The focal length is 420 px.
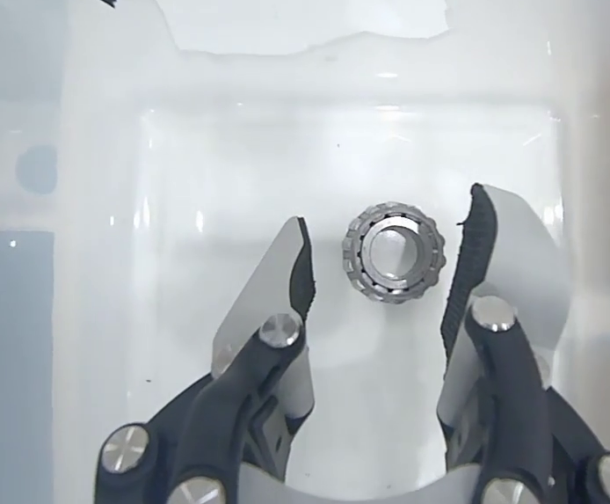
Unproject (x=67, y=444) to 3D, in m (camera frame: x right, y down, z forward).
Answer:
(-0.089, 0.072, 0.176)

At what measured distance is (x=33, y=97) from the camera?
0.175m

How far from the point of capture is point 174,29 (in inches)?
4.74

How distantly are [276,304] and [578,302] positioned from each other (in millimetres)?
120

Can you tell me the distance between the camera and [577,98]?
13.9cm

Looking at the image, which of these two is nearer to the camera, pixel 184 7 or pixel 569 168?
pixel 184 7

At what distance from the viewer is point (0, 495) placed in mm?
180

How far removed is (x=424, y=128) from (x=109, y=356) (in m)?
0.149

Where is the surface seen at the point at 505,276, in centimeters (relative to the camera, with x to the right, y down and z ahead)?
(4.4, 0.6, 8.8)

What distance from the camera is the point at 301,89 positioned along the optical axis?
164 millimetres

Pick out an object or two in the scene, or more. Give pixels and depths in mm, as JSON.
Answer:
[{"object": "small roller bearing", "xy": [393, 264], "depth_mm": 155}]

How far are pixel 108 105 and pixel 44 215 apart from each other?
0.049 m

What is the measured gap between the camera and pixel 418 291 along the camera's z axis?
0.502 ft

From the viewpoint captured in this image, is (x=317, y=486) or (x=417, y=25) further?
(x=317, y=486)

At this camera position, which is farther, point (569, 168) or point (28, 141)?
point (28, 141)

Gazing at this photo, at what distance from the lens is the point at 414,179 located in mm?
159

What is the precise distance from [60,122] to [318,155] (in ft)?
0.332

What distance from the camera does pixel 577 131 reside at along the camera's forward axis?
0.473ft
